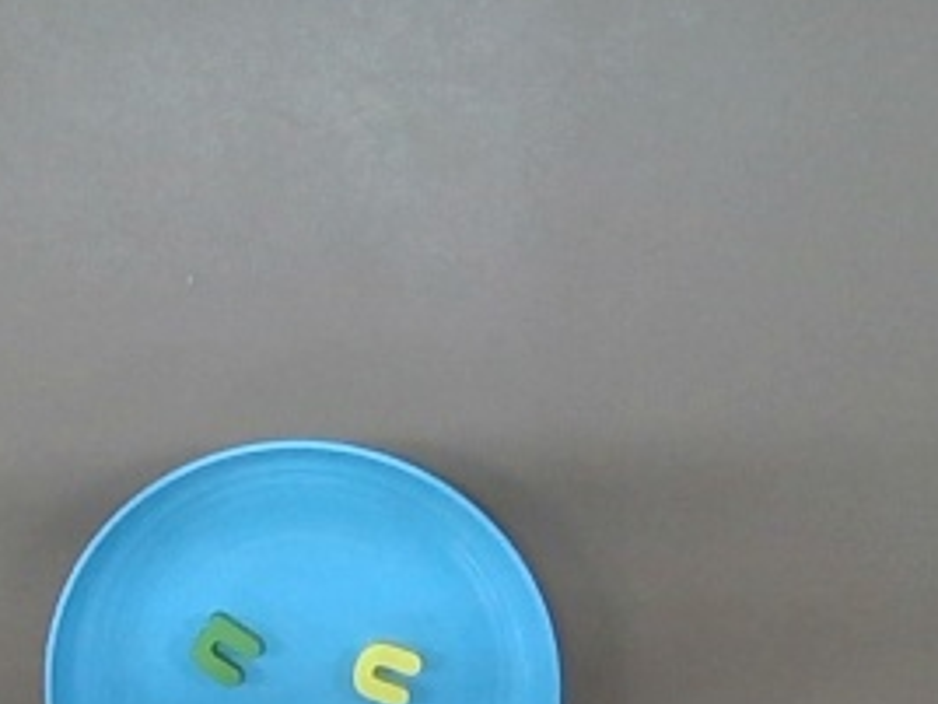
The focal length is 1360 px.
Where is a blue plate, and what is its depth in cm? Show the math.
Pixel: (323, 548)
Opposite edges: (47, 688), (558, 688)
Apparent size = 558 − 47 = 511 px
Physical size ≈ 19.6 cm
Distance from the camera = focal length × physical size / apparent size = 1360 × 19.6 / 511 = 52.2 cm
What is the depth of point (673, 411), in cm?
51.7
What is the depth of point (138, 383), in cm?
52.3
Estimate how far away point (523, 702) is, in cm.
52.9
